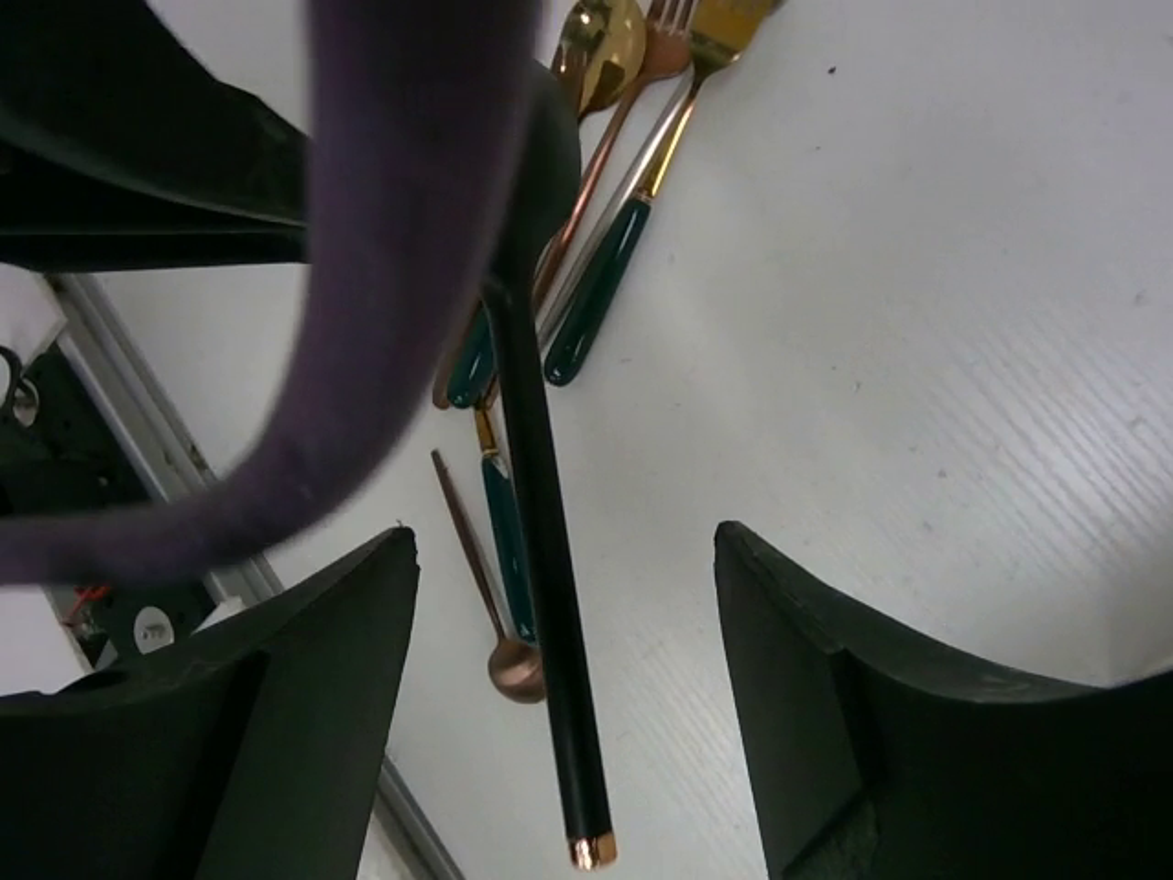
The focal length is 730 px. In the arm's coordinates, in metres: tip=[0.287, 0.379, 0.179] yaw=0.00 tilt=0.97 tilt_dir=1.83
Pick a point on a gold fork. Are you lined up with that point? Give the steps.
Gold fork: at (723, 28)
Spot straight below the gripper: (564, 538)
Error right in the image ≈ 0.013 m
Error up in the image ≈ 0.181 m
Image right, in the arm's axes = (cos(yaw), sin(yaw)) = (cos(0.00), sin(0.00)) = (1.000, 0.000)
Image up, in the arm's axes = (-sin(yaw), cos(yaw)) = (0.000, 1.000)
Move = error right · image right + error up · image up = 0.013 · (1.000, 0.000) + 0.181 · (0.000, 1.000) = (0.013, 0.181) m
Target = tip + move = (0.287, 0.379) + (0.013, 0.181) = (0.300, 0.560) m
Distance to move = √(0.013² + 0.181²) = 0.181 m
Lined up (within 0.02 m)? 0.181 ≥ 0.02, so no
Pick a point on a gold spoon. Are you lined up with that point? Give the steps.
Gold spoon: at (515, 660)
Spot straight below the gripper: (564, 538)
Error right in the image ≈ -0.088 m
Error up in the image ≈ -0.067 m
Image right, in the arm's axes = (cos(yaw), sin(yaw)) = (cos(0.00), sin(0.00)) = (1.000, 0.000)
Image up, in the arm's axes = (-sin(yaw), cos(yaw)) = (0.000, 1.000)
Move = error right · image right + error up · image up = -0.088 · (1.000, 0.000) + (-0.067) · (0.000, 1.000) = (-0.088, -0.067) m
Target = tip + move = (0.287, 0.379) + (-0.088, -0.067) = (0.199, 0.312) m
Distance to move = √((-0.088)² + (-0.067)²) = 0.111 m
Lined up (within 0.02 m)? 0.111 ≥ 0.02, so no
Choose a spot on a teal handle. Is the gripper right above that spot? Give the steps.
Teal handle: at (596, 288)
Spot straight below the gripper: (564, 538)
Error right in the image ≈ -0.043 m (as if seen from straight overhead; perspective puts the point's pixel right of the landing spot)
Error up in the image ≈ 0.090 m
Image right, in the arm's axes = (cos(yaw), sin(yaw)) = (cos(0.00), sin(0.00)) = (1.000, 0.000)
Image up, in the arm's axes = (-sin(yaw), cos(yaw)) = (0.000, 1.000)
Move = error right · image right + error up · image up = -0.043 · (1.000, 0.000) + 0.090 · (0.000, 1.000) = (-0.043, 0.090) m
Target = tip + move = (0.287, 0.379) + (-0.043, 0.090) = (0.244, 0.469) m
Distance to move = √((-0.043)² + 0.090²) = 0.100 m
Lined up (within 0.02 m)? 0.100 ≥ 0.02, so no
